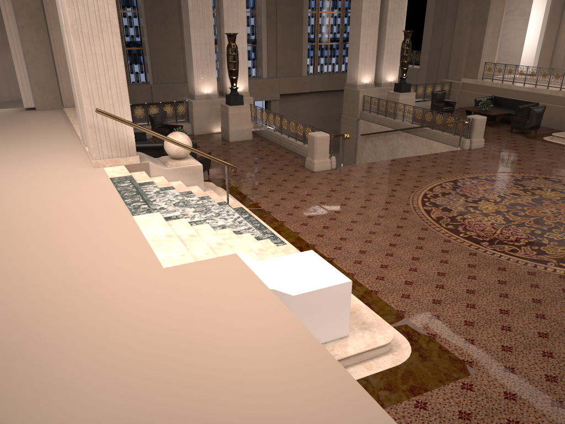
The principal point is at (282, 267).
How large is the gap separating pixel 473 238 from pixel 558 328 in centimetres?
258

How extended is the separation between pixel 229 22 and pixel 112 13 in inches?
305

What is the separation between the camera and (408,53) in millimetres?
15533

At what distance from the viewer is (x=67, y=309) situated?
410 centimetres

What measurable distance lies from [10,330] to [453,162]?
10.8m

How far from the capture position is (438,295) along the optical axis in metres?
6.23

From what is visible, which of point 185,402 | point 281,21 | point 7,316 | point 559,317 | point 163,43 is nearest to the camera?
point 185,402

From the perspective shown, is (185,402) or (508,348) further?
(508,348)

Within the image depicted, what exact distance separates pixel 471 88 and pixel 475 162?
25.6 feet

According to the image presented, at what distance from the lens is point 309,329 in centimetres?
489

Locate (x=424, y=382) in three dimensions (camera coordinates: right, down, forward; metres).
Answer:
(1.38, 1.12, 4.74)

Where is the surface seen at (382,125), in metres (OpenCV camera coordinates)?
(3.29, -4.69, 15.97)

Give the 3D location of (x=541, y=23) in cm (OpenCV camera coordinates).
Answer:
(1034, -975, 1940)

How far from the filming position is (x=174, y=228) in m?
6.06

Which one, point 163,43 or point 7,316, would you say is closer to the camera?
point 7,316

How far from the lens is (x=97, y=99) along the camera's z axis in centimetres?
758

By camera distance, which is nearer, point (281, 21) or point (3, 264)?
point (3, 264)

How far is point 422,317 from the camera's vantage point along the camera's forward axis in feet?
18.9

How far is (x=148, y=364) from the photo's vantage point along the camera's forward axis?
11.3ft

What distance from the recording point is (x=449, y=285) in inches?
254

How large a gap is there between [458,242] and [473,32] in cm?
1377

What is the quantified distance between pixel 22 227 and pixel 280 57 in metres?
18.9

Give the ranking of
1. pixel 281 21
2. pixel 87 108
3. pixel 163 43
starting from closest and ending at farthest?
1. pixel 87 108
2. pixel 163 43
3. pixel 281 21
